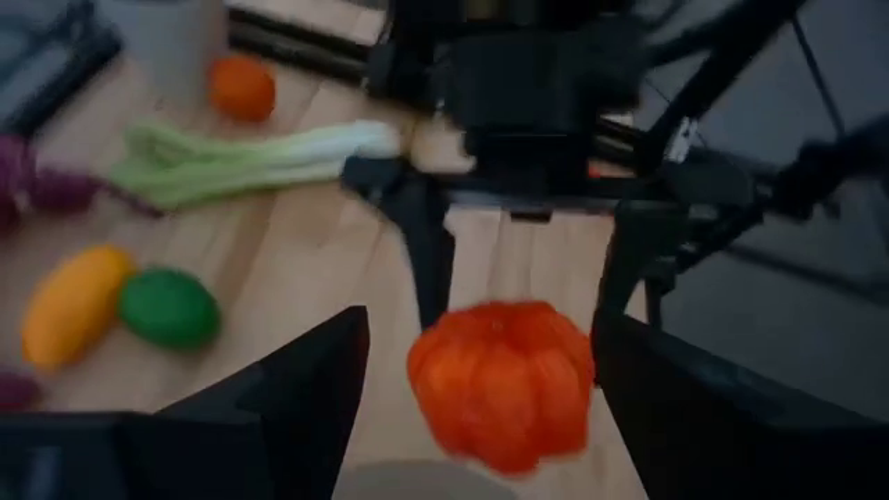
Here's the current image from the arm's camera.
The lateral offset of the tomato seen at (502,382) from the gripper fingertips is 1.0 cm right.
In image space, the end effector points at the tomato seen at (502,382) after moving down.
